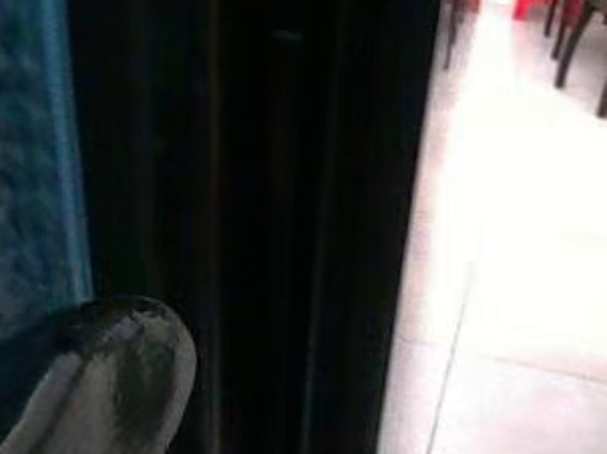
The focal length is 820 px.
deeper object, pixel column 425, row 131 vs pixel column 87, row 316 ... pixel column 425, row 131
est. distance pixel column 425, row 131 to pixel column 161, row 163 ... 0.055 m
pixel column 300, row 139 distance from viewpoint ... 0.162 m
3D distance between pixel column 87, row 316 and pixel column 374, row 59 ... 0.094 m
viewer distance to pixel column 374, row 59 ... 0.162 m
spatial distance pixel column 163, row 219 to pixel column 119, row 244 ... 0.011 m
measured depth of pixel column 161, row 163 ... 0.154 m
